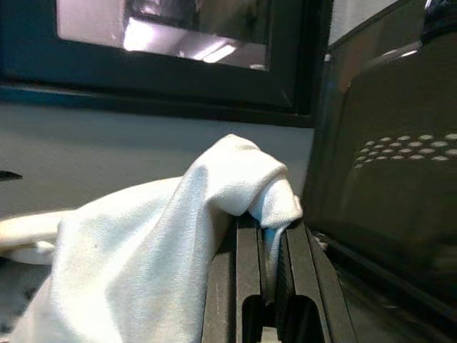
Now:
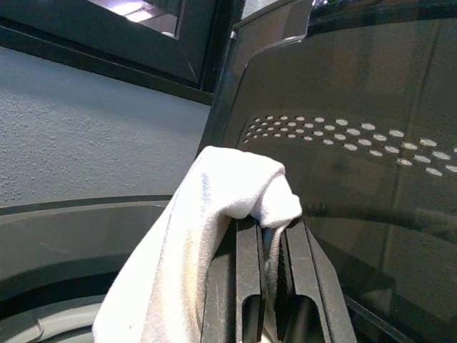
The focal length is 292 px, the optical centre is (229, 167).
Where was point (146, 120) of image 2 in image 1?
hidden
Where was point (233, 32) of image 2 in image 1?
[327, 55]
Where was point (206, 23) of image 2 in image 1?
[294, 49]
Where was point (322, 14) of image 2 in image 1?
[439, 17]
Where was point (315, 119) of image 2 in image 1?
[448, 136]
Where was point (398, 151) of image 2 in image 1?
out of view
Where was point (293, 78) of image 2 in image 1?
[410, 93]
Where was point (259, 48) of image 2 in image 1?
[361, 67]
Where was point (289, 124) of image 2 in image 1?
[412, 144]
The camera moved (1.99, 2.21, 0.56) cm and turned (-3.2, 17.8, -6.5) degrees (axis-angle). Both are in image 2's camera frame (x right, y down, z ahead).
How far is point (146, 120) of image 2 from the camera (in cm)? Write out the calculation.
In image 1: hidden, so can't triangulate
Estimated depth ≈ 52.8 cm
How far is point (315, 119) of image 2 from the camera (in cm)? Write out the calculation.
In image 1: (448, 136)
Lens distortion: small
Corrected for the turn = (448, 136) rotated by (3.2, -17.8, 6.5) degrees = (333, 142)
Disparity in y = 142 - 119 = 23 px
Pixels from centre = 142 - 167 = -25 px
Depth = (focal length × move down - pixels from centre × move ahead) / disparity = (292 × 2.21 - (-25) × 0.56) / 23 = (645.32 - (-14)) / 23 = 659.32 / 23 = 28.7 cm
